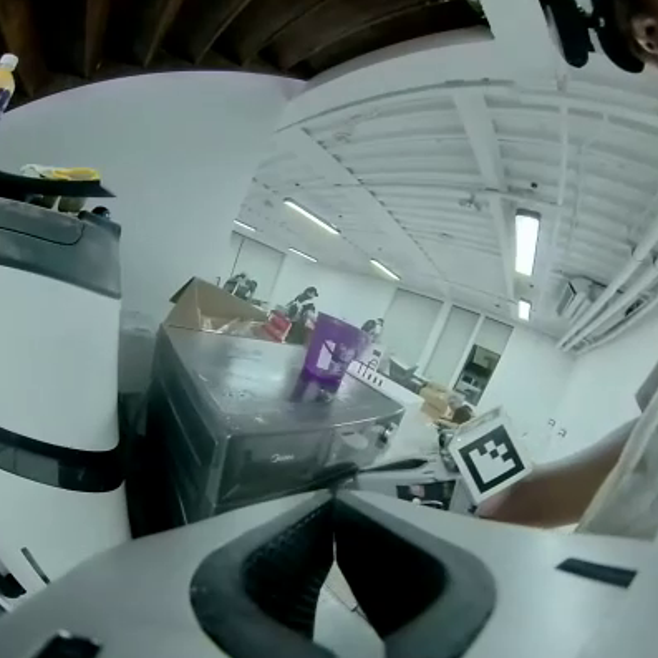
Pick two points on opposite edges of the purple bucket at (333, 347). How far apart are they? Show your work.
Physical size ≈ 13.4 cm
Edge pixels: (311, 340), (351, 360)
Size in the image = √((351 - 311)² + (360 - 340)²) = 45 px
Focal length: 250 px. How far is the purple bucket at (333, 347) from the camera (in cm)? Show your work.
Distance from the camera = focal length · physical size / size in the image = 250 · 13.4 / 45 = 74.4 cm
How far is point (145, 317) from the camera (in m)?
1.148
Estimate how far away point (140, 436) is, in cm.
75.3
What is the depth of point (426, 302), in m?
4.811
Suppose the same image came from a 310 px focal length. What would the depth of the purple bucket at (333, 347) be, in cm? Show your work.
Distance from the camera = focal length · physical size / size in the image = 310 · 13.4 / 45 = 92.3 cm
